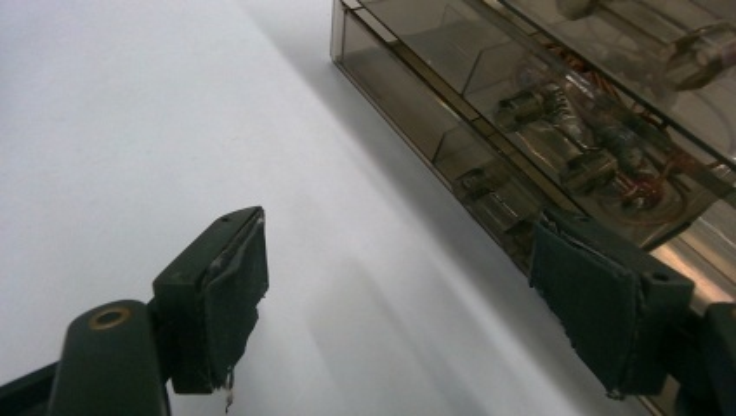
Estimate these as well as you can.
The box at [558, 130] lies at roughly 105 millimeters from the camera.
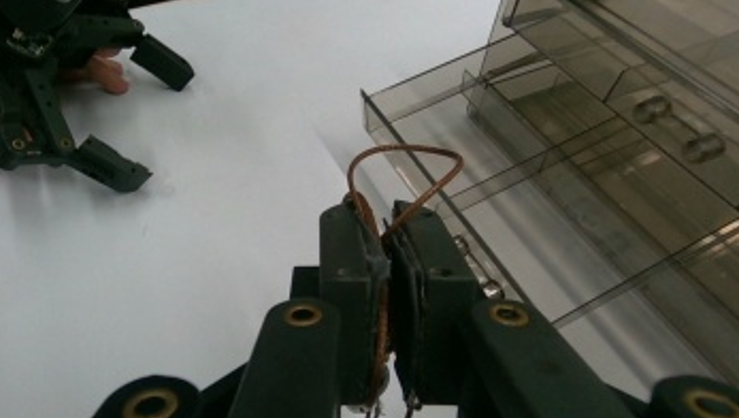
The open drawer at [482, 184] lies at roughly 289 millimeters from the camera.
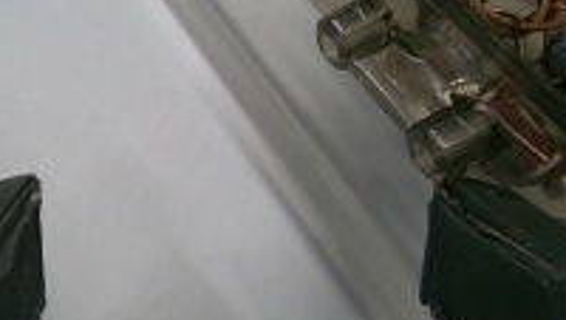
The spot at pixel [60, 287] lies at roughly 119 millimeters from the camera.
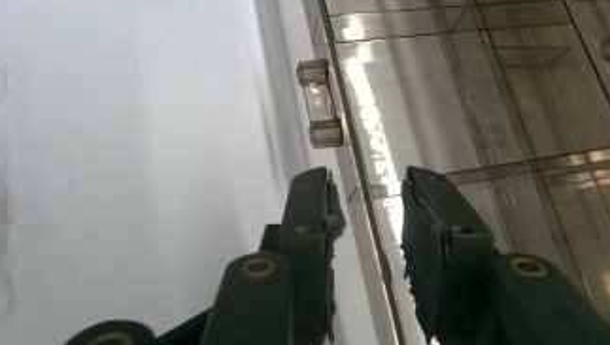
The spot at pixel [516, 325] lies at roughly 60 millimeters from the camera.
